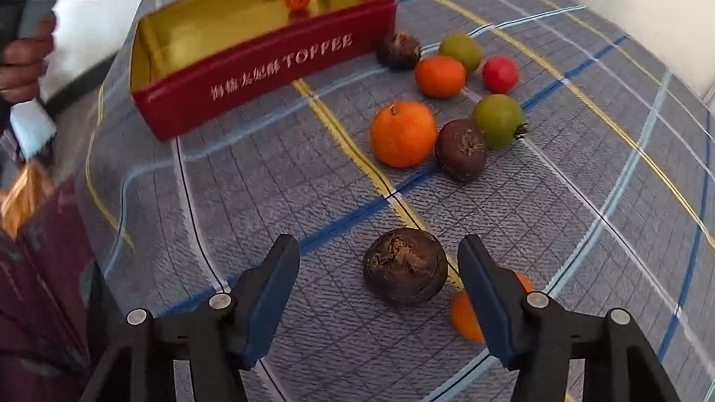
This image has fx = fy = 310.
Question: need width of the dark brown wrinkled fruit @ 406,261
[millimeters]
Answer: Approximately 38 mm

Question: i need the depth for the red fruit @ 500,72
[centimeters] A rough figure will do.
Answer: Approximately 22 cm

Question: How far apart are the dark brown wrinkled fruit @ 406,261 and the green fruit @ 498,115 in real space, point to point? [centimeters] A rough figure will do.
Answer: Approximately 11 cm

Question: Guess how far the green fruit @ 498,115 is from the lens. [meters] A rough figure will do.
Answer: Approximately 0.18 m

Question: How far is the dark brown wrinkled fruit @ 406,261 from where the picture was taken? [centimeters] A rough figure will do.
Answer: Approximately 13 cm

